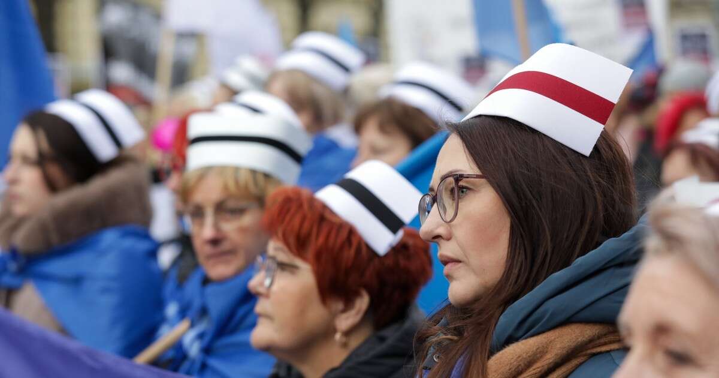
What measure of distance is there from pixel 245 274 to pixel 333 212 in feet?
3.26

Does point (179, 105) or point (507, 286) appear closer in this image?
point (507, 286)

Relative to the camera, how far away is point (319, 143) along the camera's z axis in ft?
18.1

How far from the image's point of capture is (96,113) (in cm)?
497

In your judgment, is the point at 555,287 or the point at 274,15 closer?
the point at 555,287

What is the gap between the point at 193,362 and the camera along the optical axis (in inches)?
154

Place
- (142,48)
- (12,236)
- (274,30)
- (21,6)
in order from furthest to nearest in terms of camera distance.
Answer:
(142,48) > (274,30) > (21,6) > (12,236)

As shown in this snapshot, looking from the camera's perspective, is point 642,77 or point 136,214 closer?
point 136,214

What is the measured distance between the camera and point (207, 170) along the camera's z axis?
4074 millimetres

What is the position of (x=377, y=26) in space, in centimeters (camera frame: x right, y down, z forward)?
(56, -495, 2875)

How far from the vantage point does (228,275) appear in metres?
3.99

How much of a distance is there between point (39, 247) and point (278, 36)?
408 centimetres

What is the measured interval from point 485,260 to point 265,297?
1.13 meters

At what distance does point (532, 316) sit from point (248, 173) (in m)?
2.27

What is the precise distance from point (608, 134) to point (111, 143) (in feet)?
10.6

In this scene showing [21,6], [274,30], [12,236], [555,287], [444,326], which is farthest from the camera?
[274,30]

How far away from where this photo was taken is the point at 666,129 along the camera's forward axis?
19.6 ft

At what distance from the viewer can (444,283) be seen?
364 cm

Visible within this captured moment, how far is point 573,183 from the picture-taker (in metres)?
2.18

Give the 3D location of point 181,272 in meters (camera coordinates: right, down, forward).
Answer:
(-0.88, 0.41, 4.64)

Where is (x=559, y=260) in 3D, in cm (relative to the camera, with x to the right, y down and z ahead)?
(46, 16, 219)

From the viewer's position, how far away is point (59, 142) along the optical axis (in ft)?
15.7

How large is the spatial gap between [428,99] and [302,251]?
2184mm
